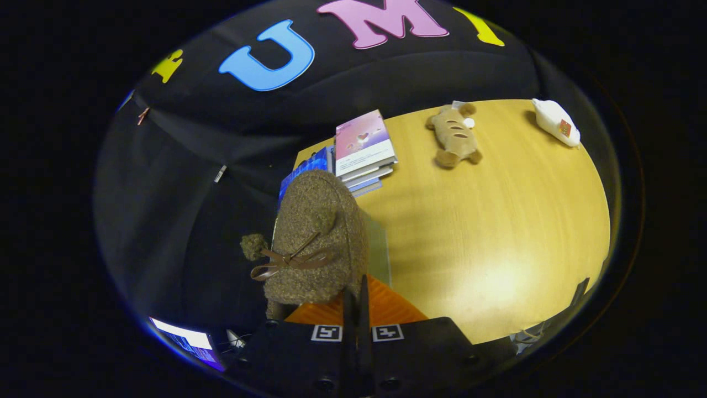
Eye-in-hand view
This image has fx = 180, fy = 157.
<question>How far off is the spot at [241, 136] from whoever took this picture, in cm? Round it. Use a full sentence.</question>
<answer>Relative to the camera, the spot at [241, 136] sits at a depth of 72 cm.</answer>
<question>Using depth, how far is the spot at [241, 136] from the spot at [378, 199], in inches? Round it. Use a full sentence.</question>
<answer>Going straight from the spot at [241, 136] to the spot at [378, 199] covers 31 in.</answer>
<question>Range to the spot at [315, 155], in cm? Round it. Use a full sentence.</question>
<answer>The distance between the lens and the spot at [315, 155] is 60 cm.</answer>
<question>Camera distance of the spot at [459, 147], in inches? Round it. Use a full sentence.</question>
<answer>From the viewpoint of this photo, the spot at [459, 147] is 14 in away.</answer>
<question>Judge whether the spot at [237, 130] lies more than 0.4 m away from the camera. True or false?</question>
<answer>True.</answer>
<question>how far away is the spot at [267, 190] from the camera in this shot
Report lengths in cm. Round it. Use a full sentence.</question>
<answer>The spot at [267, 190] appears at a camera distance of 99 cm.</answer>
